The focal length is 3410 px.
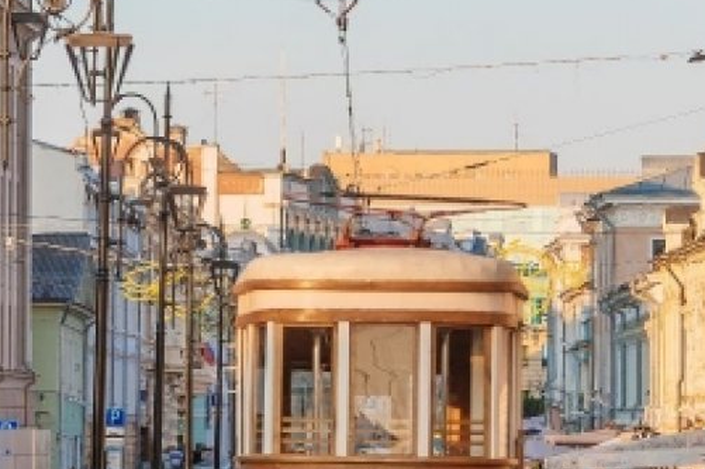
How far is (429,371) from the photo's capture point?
24.6 m

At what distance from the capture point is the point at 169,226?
200 ft

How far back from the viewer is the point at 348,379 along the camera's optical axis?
24.6 metres

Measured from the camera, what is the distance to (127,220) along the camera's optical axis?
179 feet

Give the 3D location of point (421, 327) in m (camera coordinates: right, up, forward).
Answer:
(0.50, -0.67, 24.57)

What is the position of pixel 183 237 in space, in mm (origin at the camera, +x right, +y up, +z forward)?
(-2927, -49, 59241)

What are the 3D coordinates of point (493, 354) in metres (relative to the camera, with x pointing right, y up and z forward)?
(1.02, -0.87, 24.73)

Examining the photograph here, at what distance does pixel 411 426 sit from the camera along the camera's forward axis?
2448 cm

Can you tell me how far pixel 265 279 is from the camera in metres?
25.0

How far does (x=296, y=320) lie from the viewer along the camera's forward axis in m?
24.8

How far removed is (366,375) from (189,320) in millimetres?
34320

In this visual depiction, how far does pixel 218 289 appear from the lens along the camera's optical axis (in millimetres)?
64707

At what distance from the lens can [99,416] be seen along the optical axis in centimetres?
3762
